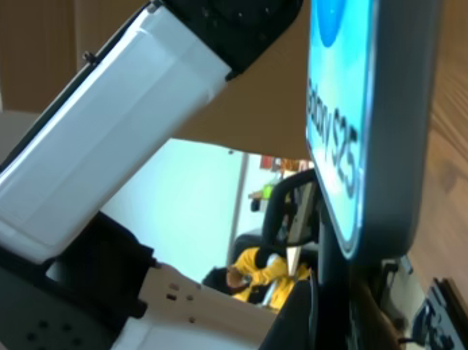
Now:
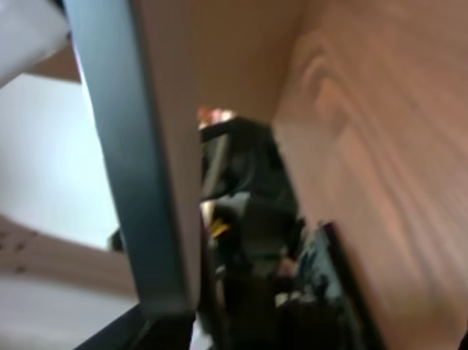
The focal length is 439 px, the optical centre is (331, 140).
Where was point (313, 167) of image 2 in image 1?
[421, 221]
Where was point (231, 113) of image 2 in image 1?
hidden
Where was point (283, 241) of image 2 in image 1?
[368, 285]
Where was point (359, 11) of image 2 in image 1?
[466, 66]
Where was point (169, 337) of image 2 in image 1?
on the gripper
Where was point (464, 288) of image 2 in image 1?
out of view
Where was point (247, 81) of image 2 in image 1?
hidden
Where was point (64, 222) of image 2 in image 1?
hidden
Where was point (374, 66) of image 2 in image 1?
out of view
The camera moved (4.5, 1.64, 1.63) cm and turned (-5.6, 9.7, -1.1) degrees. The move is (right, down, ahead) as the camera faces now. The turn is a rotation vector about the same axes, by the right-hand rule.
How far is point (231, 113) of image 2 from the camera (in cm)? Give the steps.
Match in image 1: hidden, so can't triangulate
Depth by eye ~ 85.3 cm
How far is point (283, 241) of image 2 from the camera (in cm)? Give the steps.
Match in image 1: (368, 285)
Lens distortion: small
Without the rotation = (368, 285) rotated by (5.6, -9.7, 1.1) degrees = (291, 239)
Shift in x = 291 - 283 = 8 px, too small to triangulate
Depth by eye ~ 242.7 cm
